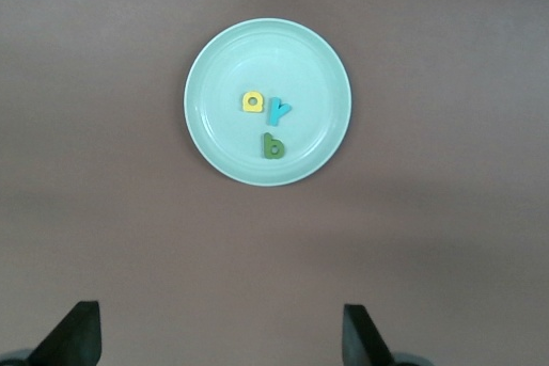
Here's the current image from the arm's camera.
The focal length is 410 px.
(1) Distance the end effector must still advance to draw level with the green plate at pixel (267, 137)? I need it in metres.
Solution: 0.36
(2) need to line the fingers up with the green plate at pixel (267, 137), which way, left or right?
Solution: right
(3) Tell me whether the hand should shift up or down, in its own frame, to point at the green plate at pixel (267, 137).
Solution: up
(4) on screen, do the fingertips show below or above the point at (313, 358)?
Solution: above
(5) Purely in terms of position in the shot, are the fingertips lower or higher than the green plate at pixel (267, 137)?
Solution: lower
